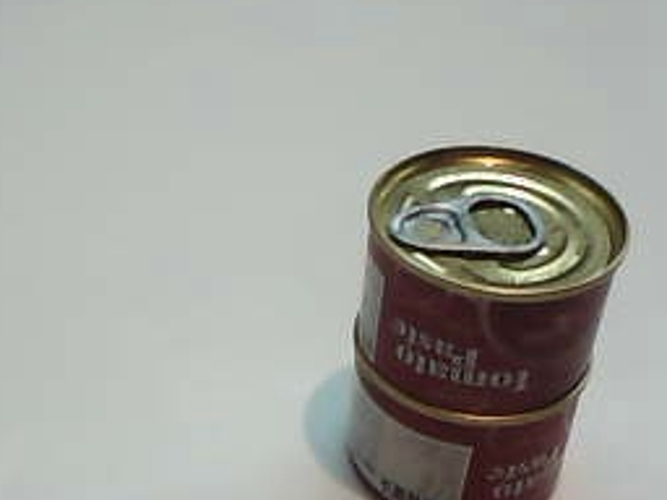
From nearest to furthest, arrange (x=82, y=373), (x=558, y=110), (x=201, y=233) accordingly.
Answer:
(x=82, y=373) → (x=201, y=233) → (x=558, y=110)

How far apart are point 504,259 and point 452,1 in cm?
29.5

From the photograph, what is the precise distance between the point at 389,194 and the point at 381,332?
1.21 inches

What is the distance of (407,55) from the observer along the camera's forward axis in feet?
1.57

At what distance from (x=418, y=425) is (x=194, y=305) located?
4.02 inches

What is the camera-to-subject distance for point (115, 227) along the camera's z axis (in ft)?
1.23

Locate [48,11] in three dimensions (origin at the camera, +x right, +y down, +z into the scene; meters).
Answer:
(-0.121, -0.101, 0.498)

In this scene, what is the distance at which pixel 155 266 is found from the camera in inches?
14.08

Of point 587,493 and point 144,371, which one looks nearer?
point 587,493

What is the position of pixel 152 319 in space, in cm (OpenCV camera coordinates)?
(-5.2, 2.0, 33.7)

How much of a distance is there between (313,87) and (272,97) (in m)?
0.02

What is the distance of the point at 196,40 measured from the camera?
1.585 ft

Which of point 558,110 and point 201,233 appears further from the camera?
point 558,110

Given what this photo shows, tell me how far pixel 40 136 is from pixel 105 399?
0.461 feet

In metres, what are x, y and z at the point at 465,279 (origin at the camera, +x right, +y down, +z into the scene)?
(0.026, 0.006, 0.241)

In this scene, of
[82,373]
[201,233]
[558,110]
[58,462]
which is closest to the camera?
[58,462]

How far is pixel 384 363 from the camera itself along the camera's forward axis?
0.26m

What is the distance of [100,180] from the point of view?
39.6 cm

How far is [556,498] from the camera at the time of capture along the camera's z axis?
11.46 inches

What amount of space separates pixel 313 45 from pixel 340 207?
116 millimetres

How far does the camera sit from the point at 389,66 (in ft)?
1.55

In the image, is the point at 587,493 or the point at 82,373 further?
the point at 82,373

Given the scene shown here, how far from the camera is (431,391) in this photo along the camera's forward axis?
25.7 centimetres
